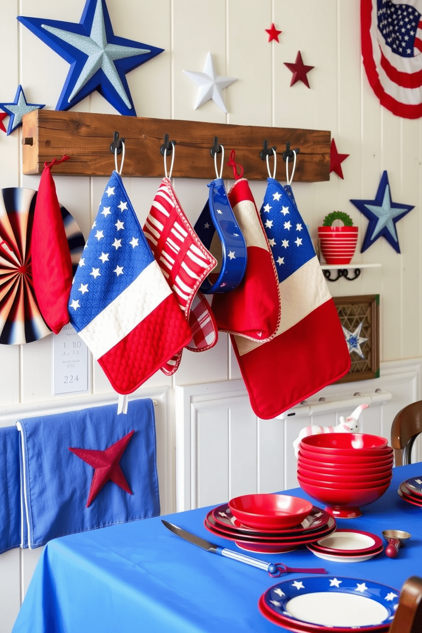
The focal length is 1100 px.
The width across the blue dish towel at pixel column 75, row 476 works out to 0.37 meters.
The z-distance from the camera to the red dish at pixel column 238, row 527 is 1.96 meters.
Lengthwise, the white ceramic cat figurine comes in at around 0.17 meters.
